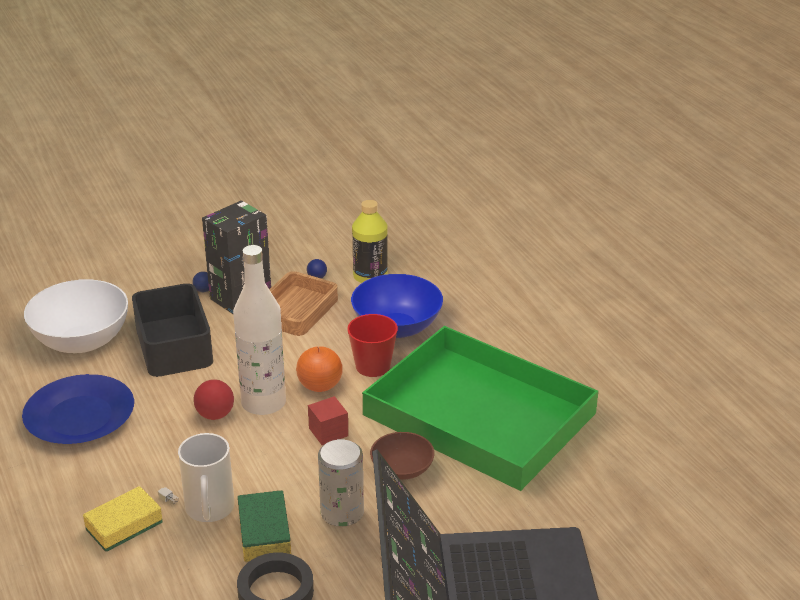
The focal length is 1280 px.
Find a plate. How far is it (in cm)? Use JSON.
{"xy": [78, 409], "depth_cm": 214.8}
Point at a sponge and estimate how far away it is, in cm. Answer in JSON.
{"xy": [263, 524], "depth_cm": 187.9}
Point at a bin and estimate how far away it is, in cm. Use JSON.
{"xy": [169, 323], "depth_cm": 235.6}
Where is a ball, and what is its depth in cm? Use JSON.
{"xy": [317, 268], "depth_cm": 245.7}
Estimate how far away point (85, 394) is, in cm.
218.0
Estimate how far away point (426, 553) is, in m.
1.788
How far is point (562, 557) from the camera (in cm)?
185.8
